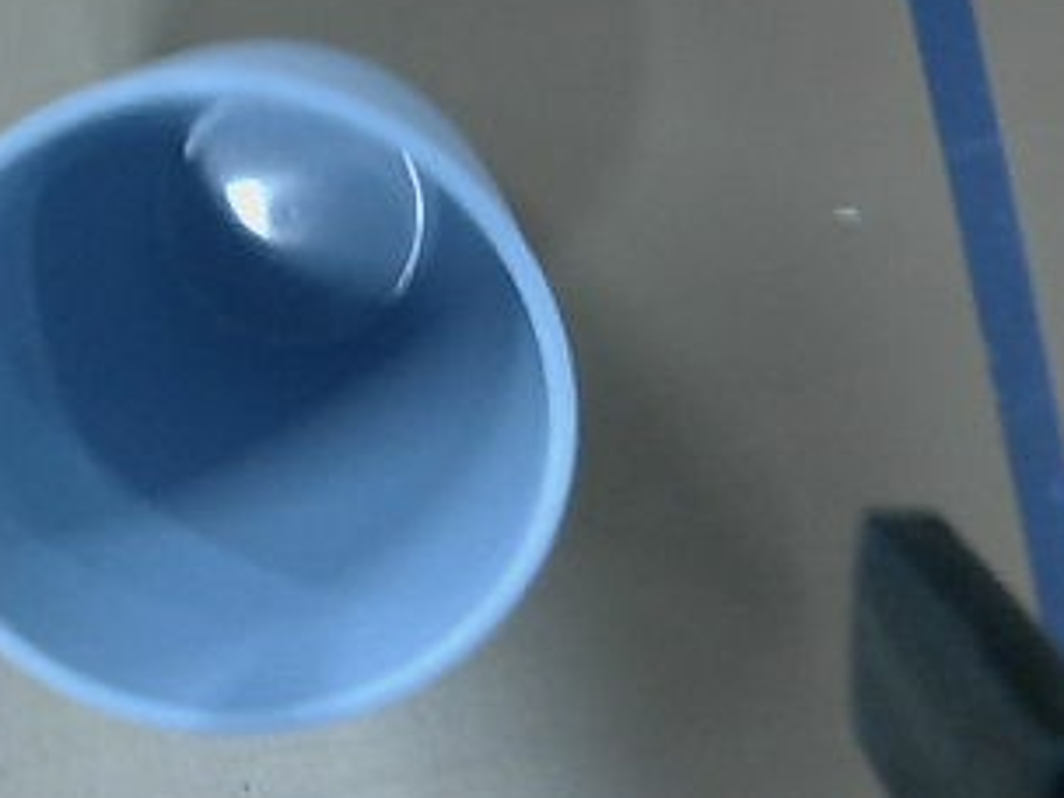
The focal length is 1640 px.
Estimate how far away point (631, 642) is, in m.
0.292
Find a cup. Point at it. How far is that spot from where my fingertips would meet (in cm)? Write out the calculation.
Where the fingertips would meet: at (419, 565), depth ≈ 15.9 cm
Cup: at (222, 341), depth ≈ 27.8 cm
Forward = object depth - fingertip depth = 27.8 - 15.9 = 11.9 cm
Right of the fingertips ≈ -2.5 cm
Down from the fingertips ≈ -0.9 cm
Total distance = √(forward² + right² + down²) = √(11.9² + (-2.5)² + (-0.9)²) = 12.2 cm
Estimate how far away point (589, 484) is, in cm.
28.7
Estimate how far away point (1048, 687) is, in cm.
11.4
